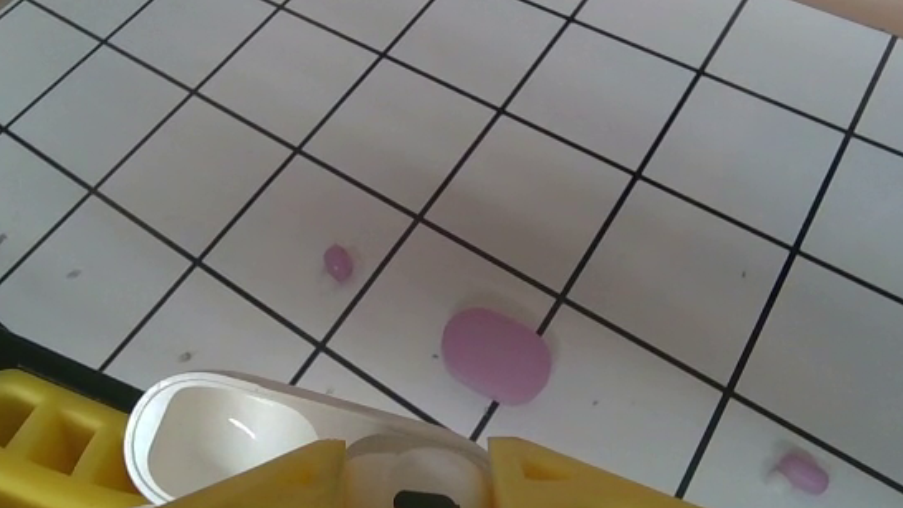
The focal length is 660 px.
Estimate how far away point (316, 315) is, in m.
0.385
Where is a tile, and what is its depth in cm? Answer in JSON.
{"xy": [678, 277], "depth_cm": 37.8}
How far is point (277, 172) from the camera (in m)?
0.436
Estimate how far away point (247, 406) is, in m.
0.100
